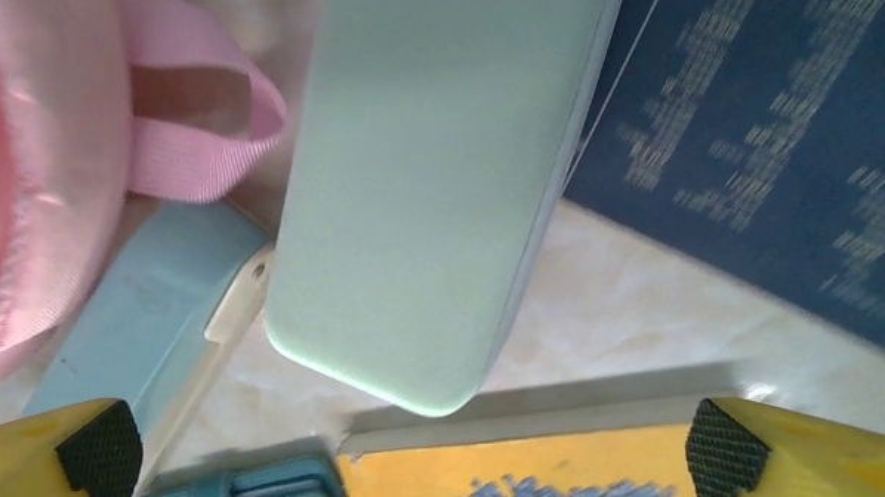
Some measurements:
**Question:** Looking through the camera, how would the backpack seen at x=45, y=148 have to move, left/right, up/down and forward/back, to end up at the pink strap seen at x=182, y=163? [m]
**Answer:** 0.021 m to the right; 0.001 m down; 0.036 m forward

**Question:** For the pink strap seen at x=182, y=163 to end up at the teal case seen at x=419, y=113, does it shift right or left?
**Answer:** right

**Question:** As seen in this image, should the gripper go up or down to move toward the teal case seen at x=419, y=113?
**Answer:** up

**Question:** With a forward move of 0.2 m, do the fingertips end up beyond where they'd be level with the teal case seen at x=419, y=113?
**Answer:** yes

